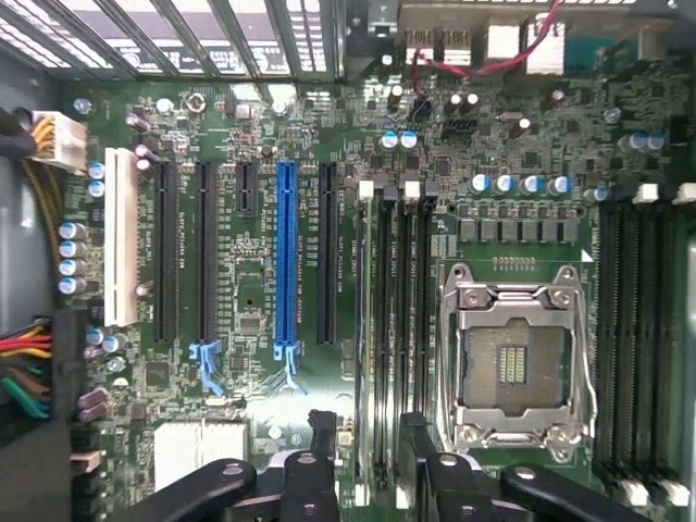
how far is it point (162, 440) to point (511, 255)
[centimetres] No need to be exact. roughly 20cm
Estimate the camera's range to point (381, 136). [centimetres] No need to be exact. roughly 22cm
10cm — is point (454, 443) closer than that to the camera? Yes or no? no
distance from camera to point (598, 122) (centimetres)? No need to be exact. roughly 22cm
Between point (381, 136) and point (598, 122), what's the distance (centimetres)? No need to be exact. roughly 11cm
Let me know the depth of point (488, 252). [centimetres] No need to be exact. roughly 22cm
